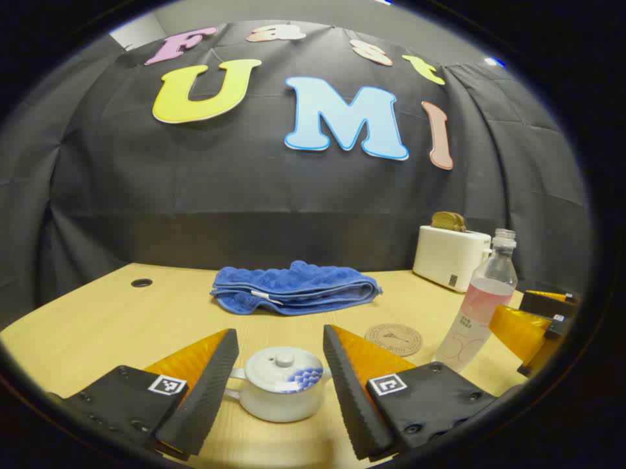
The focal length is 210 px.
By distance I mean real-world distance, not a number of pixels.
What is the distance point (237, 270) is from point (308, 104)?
1.856ft

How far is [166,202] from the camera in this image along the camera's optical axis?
1.543 ft

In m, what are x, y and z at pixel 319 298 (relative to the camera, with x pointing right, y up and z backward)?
(0.016, -0.144, -0.396)

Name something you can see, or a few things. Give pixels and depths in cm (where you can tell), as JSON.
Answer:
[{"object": "bottle", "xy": [479, 306]}, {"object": "folded blue towel", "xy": [293, 287], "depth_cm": 41.3}, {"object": "small white teapot", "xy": [280, 385]}, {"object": "round coaster", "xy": [392, 339], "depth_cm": 26.8}, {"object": "wooden table", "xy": [124, 320], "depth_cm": 21.7}]

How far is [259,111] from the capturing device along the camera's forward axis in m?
0.50

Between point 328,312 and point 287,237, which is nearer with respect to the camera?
point 328,312

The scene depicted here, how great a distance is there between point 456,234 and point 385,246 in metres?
0.23

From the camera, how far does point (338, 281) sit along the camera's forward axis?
440 mm

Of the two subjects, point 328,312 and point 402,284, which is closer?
point 328,312

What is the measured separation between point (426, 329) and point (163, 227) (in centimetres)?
68.9

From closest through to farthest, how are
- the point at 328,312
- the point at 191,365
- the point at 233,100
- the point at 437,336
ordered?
the point at 191,365
the point at 437,336
the point at 328,312
the point at 233,100

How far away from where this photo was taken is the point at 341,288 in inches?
16.02

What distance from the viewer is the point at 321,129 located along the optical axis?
21.08 inches

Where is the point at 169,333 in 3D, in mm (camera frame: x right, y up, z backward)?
(-215, -175, -232)

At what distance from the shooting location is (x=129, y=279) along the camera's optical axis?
15.21 inches

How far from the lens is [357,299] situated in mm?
415

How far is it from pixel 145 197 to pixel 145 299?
338mm

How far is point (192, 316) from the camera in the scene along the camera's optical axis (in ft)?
0.98
